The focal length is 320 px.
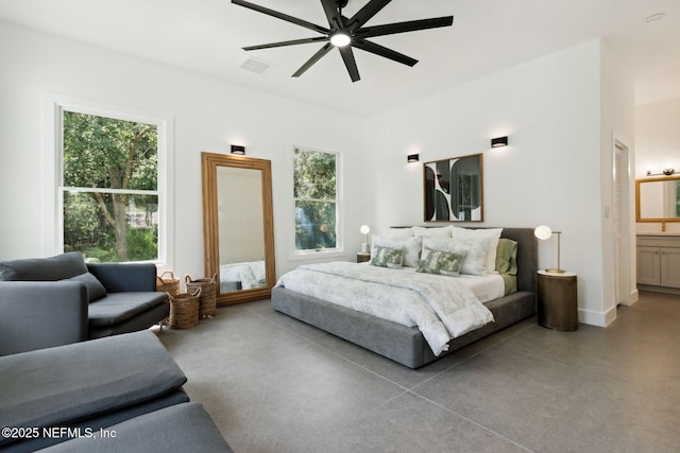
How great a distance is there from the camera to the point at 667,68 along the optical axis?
4.04m

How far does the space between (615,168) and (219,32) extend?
15.9ft

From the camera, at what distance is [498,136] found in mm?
4305

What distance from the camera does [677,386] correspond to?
2.18 m

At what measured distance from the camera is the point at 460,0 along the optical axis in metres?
2.82

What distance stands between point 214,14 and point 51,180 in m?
2.40

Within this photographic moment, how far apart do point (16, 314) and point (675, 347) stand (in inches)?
202

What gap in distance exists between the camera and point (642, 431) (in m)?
1.74

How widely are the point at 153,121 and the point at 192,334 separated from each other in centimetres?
267

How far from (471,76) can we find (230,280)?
172 inches

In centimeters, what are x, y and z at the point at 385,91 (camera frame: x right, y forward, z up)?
(69, 492, 206)

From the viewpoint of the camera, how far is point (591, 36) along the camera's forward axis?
11.2ft

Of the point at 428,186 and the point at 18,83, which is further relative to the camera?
the point at 428,186

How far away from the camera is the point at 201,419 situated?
1135 mm

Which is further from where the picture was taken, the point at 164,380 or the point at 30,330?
the point at 30,330

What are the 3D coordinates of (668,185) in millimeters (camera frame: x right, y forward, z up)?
(5138, 5027, 647)

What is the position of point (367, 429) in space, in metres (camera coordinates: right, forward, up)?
(0.15, 1.79, -1.13)

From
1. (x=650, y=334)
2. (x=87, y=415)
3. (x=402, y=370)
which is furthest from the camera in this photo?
(x=650, y=334)

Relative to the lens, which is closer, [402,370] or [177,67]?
[402,370]

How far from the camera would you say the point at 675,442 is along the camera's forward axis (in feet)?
5.40

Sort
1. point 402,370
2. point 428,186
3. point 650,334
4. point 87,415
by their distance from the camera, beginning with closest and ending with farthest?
point 87,415, point 402,370, point 650,334, point 428,186

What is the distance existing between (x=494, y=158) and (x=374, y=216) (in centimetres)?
236

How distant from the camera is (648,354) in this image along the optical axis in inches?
106
